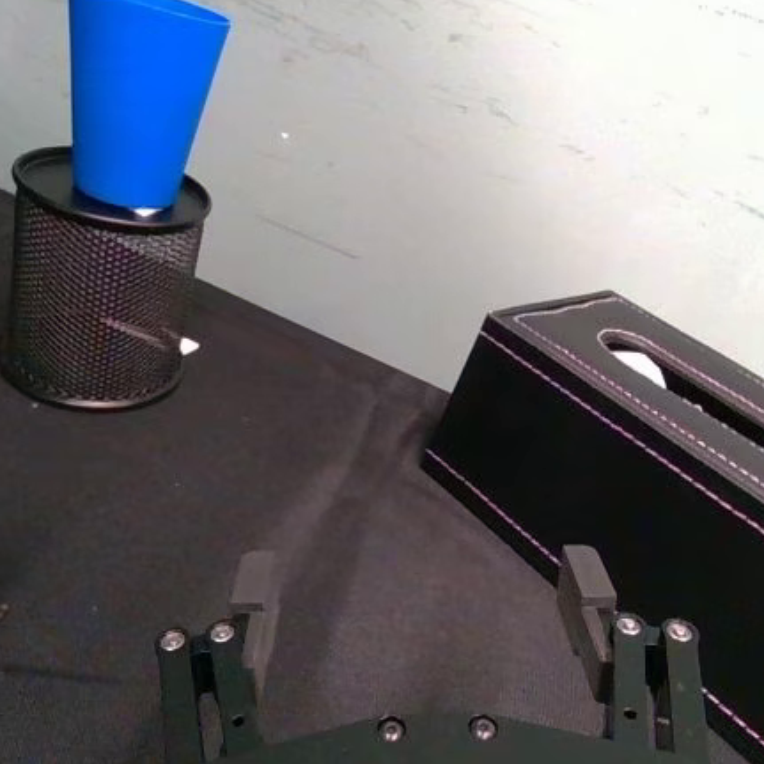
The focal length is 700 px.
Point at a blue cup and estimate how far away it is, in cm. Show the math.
Location: (146, 48)
Opposite edges: (72, 79), (199, 117)
Size in pixels = √((199 - 72)² + (117 - 79)²) = 133 px
Physical size ≈ 5.0 cm
Depth = focal length × physical size / size in pixels = 700 × 5.0 / 133 = 26.3 cm
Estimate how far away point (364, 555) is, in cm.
29.9
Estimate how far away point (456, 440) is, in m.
0.347
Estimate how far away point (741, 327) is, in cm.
61.3
